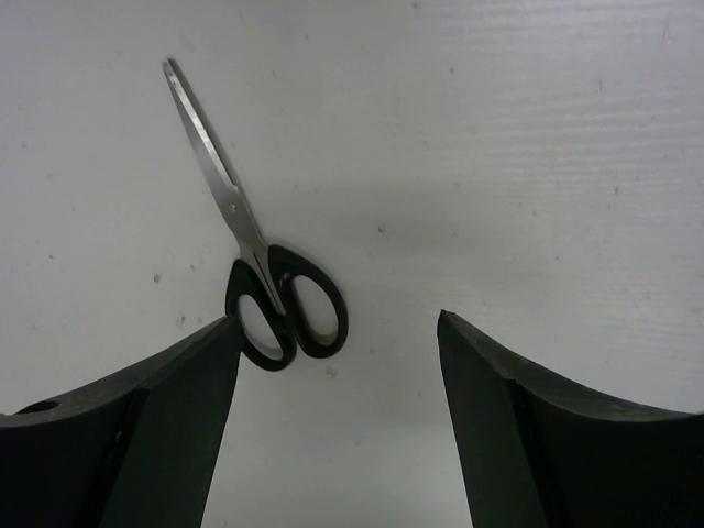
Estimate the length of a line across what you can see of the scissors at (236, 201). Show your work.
Real span ≈ 15.3 cm
Edges: (172, 60), (307, 355)
Span in pixels = √((307 - 172)² + (355 - 60)²) = 324 px
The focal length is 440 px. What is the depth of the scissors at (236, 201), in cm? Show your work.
Distance from the camera = focal length · real span / span in pixels = 440 · 15.3 / 324 = 20.8 cm
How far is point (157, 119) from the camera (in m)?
0.204
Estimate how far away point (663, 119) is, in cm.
15.8
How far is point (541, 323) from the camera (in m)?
0.194
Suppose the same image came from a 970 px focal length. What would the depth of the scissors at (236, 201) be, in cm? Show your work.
Distance from the camera = focal length · real span / span in pixels = 970 · 15.3 / 324 = 45.8 cm
